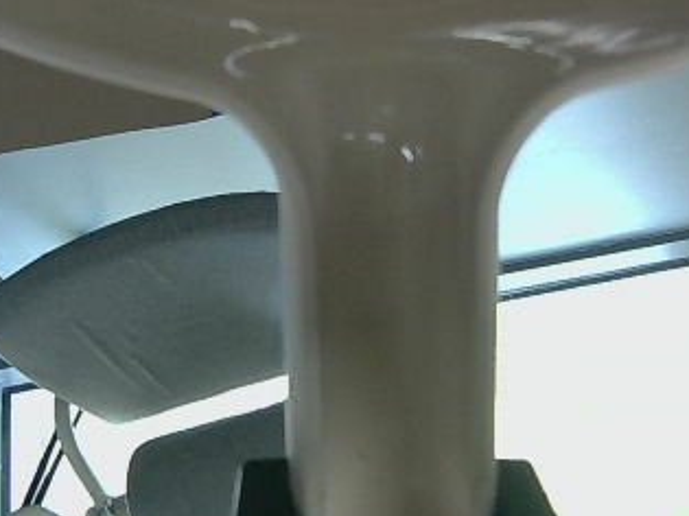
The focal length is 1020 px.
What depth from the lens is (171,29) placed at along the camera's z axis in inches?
6.51

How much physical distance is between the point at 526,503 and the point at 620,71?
6.3cm

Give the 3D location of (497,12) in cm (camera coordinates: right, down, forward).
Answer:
(2.6, -4.2, 17.6)

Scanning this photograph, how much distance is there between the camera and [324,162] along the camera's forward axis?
0.14m

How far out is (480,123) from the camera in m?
0.15

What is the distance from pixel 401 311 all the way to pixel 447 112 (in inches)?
1.15

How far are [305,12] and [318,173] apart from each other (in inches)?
1.77

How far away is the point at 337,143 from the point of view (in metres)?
0.14

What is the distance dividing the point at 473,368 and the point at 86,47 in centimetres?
7.3

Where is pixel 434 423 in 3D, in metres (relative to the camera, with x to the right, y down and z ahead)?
(0.012, 0.023, 0.141)

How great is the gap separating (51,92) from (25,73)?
17mm

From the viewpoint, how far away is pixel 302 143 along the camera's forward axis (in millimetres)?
144

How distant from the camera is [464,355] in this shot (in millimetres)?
142

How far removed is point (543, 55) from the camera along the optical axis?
0.505ft

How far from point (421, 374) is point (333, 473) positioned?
1.8 cm

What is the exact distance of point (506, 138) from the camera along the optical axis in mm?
147

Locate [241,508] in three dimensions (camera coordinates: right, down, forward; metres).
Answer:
(-0.014, 0.034, 0.137)

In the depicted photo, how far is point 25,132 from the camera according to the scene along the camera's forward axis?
0.50 metres
